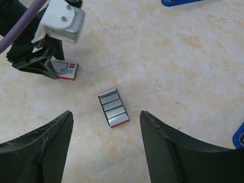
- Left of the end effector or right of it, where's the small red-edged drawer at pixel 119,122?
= right
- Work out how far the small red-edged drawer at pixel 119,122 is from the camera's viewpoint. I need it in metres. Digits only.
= 0.308
